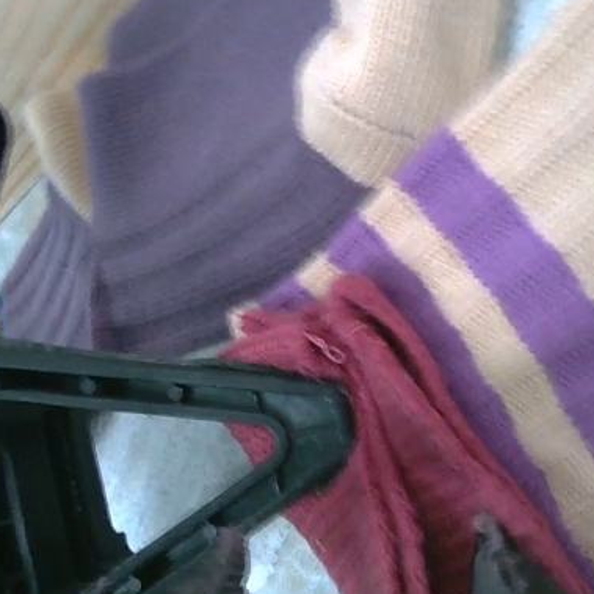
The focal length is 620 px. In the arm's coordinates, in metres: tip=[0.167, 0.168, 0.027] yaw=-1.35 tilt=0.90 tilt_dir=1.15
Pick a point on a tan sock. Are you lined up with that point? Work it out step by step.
Tan sock: pixel (412, 41)
Going straight down, the gripper lands at: (399, 550)
Error right in the image ≈ 0.008 m
Error up in the image ≈ 0.081 m
Image right, in the arm's axes = (cos(yaw), sin(yaw)) = (cos(-1.35), sin(-1.35)) = (0.219, -0.976)
Image up, in the arm's axes = (-sin(yaw), cos(yaw)) = (0.976, 0.219)
Move = error right * image right + error up * image up = 0.008 * (0.219, -0.976) + 0.081 * (0.976, 0.219) = (0.081, 0.010) m
New position = tip + move = (0.167, 0.168) + (0.081, 0.010) = (0.248, 0.178) m
Length of the move = sqrt(0.081^2 + 0.010^2) = 0.082 m
Lined up (within 0.02 m)? 0.082 >= 0.02, so no
